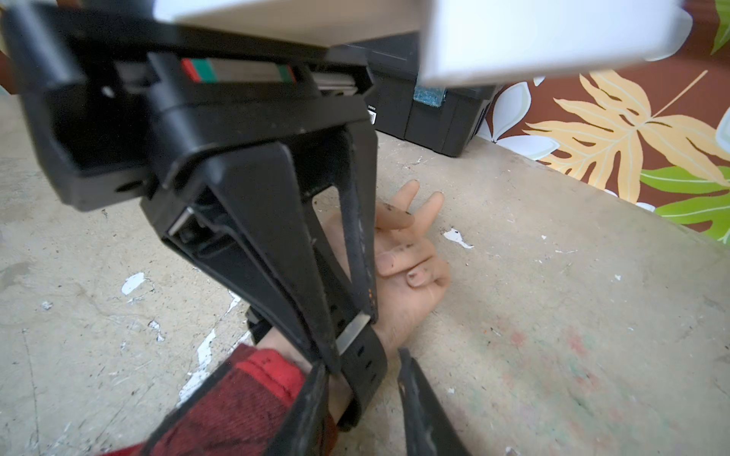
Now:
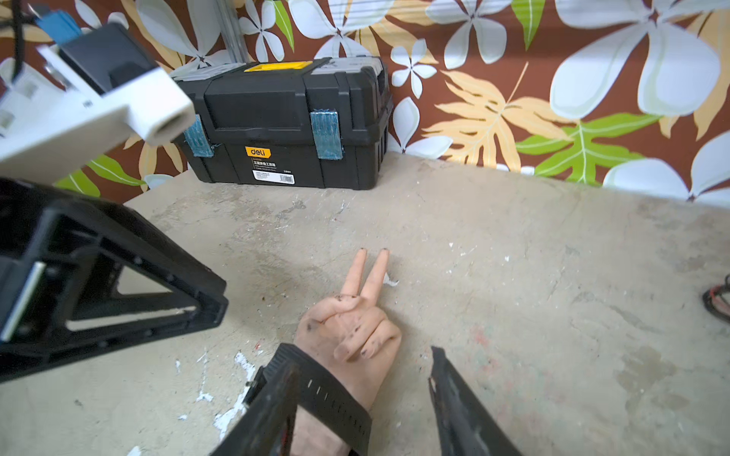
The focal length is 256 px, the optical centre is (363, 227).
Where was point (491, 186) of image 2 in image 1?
[598, 203]
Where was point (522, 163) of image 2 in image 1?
[641, 197]
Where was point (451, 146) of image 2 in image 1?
[554, 152]
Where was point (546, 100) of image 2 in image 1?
[712, 126]
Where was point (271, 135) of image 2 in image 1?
[372, 58]
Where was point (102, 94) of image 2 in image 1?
out of view
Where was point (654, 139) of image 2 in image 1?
out of view
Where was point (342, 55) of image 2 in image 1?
hidden
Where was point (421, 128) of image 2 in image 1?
[526, 122]
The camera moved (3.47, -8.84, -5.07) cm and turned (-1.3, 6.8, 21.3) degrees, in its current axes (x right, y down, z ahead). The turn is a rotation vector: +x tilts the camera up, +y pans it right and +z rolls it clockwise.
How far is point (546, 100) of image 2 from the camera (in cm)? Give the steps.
Same point in image 1: (712, 126)
Lens distortion: small, but non-square pixels can throw off triangulation
Depth by eye ≈ 44.4 cm
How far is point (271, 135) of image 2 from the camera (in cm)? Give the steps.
Same point in image 1: (372, 58)
Lens distortion: small, but non-square pixels can throw off triangulation
Depth by eye ≈ 44.0 cm
